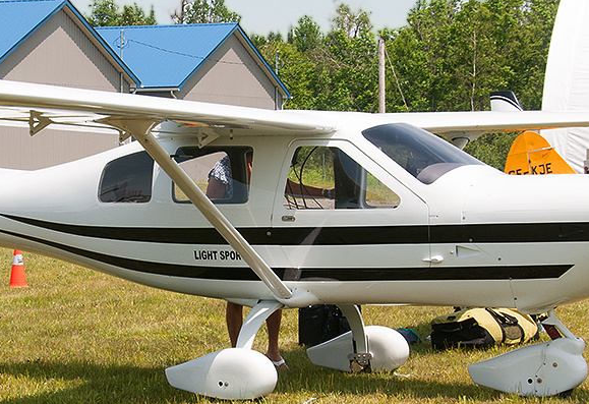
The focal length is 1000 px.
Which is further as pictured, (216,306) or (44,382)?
(216,306)

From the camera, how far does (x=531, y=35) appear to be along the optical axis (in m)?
53.4

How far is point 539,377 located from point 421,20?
52.7m

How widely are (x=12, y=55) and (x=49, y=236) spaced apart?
29824mm

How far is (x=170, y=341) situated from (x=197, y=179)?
7.74 ft

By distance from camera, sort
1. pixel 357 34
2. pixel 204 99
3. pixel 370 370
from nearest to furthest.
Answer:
pixel 370 370 < pixel 204 99 < pixel 357 34

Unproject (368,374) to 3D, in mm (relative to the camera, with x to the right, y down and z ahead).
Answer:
(626, 1466, 8543)

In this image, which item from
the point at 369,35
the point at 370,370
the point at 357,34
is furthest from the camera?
the point at 357,34

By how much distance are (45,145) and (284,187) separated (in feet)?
104

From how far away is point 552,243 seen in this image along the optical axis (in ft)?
23.6

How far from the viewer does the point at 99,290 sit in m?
13.2

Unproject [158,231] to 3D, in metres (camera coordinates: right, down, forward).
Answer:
(-1.12, 0.24, 8.15)

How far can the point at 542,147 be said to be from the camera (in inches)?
550

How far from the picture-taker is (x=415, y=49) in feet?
178

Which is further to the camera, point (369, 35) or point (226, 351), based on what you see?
point (369, 35)

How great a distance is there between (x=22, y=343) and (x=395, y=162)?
430cm

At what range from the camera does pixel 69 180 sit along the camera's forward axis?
846cm

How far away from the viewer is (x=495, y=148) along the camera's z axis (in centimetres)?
4054

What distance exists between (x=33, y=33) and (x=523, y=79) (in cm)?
2652

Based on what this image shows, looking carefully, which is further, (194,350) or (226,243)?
(194,350)

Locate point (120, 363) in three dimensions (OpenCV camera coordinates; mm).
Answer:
(-1567, 1462, 8888)

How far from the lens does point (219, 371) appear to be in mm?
7323

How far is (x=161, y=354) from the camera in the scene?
9.29 m
